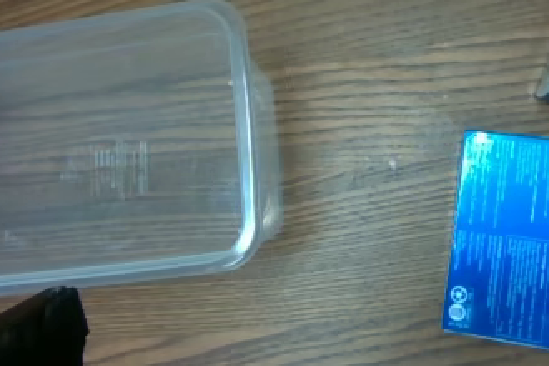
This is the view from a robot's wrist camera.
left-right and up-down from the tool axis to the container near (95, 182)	16 cm left; 12 cm down
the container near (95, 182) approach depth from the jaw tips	24 cm
